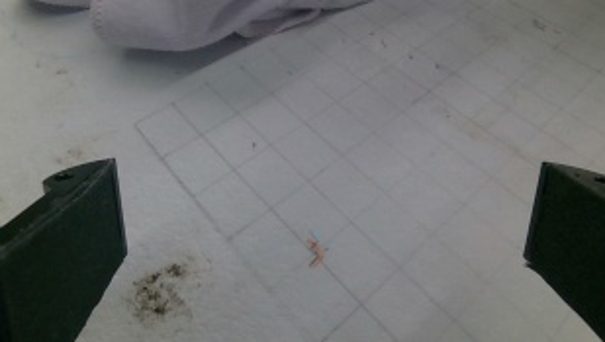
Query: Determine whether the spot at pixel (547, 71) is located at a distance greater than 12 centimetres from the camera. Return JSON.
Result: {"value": true}
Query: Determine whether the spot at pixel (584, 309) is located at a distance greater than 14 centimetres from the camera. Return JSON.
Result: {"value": false}
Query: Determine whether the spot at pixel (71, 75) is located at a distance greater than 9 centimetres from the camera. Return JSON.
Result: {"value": true}
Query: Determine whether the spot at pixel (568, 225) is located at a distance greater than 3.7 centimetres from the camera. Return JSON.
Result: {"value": true}
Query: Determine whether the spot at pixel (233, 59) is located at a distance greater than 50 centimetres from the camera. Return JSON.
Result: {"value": false}
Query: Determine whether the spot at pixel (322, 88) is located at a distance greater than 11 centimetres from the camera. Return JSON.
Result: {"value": true}
